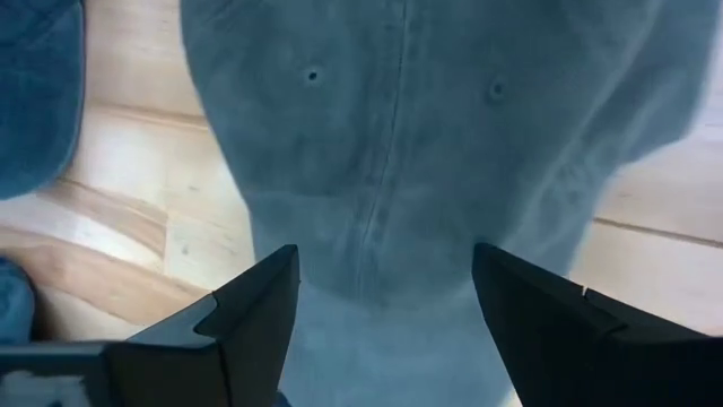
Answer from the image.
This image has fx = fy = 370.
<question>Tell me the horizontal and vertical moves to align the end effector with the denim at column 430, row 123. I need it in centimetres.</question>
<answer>1.2 right and 3.7 up</answer>
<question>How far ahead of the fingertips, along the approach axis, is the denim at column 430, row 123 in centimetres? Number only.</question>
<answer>3.2</answer>
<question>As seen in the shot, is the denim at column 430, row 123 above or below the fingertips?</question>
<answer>above</answer>
